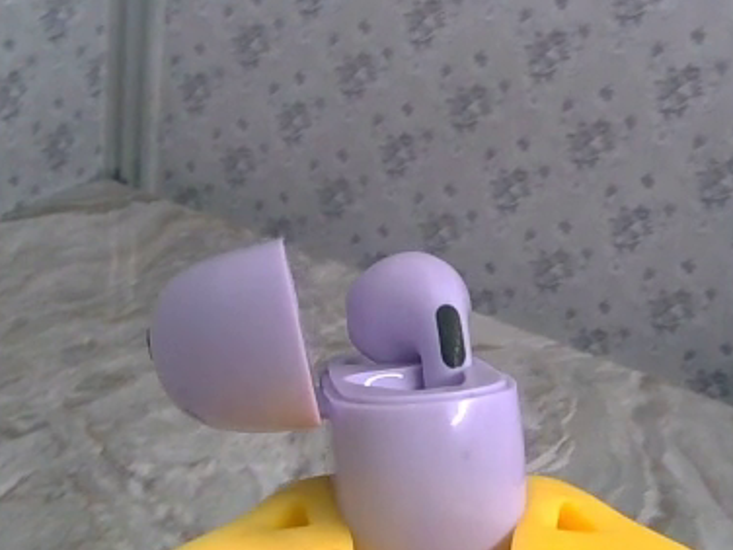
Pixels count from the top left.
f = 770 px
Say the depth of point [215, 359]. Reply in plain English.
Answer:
Close to 7.8 cm.
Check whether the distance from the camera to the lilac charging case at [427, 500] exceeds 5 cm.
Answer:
yes
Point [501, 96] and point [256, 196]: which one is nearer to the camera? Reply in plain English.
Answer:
point [501, 96]
